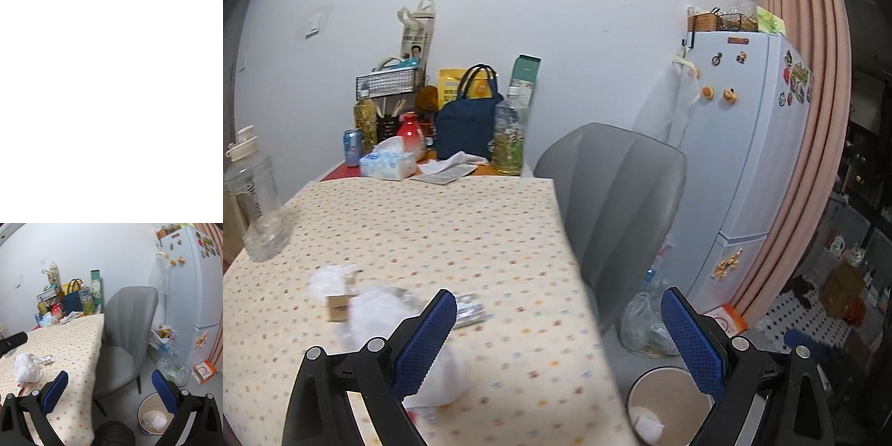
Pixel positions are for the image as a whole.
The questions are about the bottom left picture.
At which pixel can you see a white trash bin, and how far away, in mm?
(153,415), 506 mm

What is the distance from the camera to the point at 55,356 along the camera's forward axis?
348 millimetres

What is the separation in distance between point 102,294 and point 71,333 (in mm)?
704

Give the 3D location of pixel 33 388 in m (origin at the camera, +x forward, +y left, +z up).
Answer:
(0.215, 0.228, -0.155)

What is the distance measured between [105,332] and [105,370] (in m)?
0.339

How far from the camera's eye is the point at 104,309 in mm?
836

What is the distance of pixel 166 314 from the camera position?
112.2cm

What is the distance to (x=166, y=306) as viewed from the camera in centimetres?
107.5

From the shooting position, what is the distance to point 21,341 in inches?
4.41

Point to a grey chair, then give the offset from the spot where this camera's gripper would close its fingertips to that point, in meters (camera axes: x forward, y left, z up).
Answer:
(126, 332), offset (0.637, -0.111, 0.056)

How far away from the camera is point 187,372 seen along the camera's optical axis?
2.211 ft

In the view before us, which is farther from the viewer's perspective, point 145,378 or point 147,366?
point 147,366

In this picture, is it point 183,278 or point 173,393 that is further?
point 183,278

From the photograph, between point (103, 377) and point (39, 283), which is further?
point (39, 283)

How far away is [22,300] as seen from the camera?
99.3 centimetres

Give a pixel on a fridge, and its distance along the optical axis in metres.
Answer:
[193,291], 0.589 metres

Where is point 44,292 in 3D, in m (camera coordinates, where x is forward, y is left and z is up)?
(0.873, 0.686, 0.452)

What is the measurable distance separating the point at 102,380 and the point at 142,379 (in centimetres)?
61.4

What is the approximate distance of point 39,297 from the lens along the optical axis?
887mm

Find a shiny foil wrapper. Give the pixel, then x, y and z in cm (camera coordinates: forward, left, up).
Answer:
(46, 359), at (30.3, 22.1, -8.2)

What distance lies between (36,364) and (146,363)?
3.838 ft
